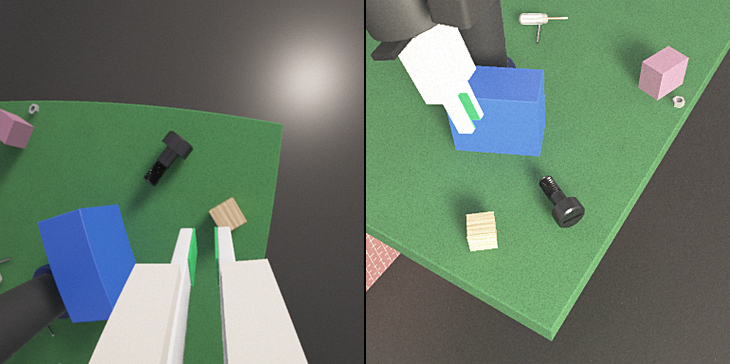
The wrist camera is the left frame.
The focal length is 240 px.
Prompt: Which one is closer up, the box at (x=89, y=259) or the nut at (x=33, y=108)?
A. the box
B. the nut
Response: A. the box

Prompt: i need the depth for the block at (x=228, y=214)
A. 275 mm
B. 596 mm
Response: A. 275 mm

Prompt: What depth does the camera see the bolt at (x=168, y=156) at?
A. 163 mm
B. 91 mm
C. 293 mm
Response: C. 293 mm

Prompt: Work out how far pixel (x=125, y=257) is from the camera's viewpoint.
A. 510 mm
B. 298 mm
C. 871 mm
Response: B. 298 mm

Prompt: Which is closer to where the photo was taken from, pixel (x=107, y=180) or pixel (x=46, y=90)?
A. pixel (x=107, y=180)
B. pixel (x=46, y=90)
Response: A. pixel (x=107, y=180)

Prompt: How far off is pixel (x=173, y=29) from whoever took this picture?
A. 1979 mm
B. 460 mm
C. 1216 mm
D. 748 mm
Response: C. 1216 mm

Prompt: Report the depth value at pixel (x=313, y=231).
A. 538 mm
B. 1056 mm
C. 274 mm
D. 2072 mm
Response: B. 1056 mm

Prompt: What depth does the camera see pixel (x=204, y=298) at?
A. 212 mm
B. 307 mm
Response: B. 307 mm

